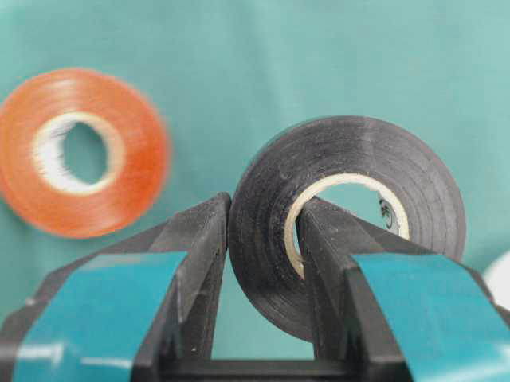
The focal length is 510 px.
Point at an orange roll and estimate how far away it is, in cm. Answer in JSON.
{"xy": [80, 152], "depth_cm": 24.3}
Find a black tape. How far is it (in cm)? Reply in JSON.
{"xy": [360, 146], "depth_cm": 14.7}
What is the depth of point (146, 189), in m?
0.226
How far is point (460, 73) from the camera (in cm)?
24.2
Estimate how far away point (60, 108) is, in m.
0.224
